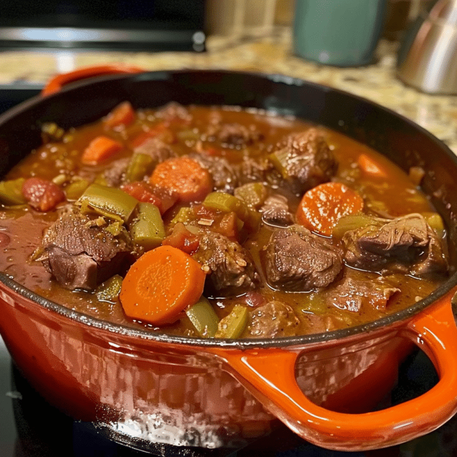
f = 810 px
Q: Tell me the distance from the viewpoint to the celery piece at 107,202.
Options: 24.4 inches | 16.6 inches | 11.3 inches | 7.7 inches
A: 16.6 inches
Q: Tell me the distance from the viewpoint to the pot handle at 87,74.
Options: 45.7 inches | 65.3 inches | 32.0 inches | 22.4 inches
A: 22.4 inches
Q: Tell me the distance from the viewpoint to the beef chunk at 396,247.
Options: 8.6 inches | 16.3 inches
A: 16.3 inches
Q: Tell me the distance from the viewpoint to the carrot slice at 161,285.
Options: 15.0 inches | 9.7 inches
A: 15.0 inches
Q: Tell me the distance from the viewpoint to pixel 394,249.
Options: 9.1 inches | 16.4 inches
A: 16.4 inches
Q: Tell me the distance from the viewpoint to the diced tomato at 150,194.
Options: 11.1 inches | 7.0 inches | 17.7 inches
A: 17.7 inches
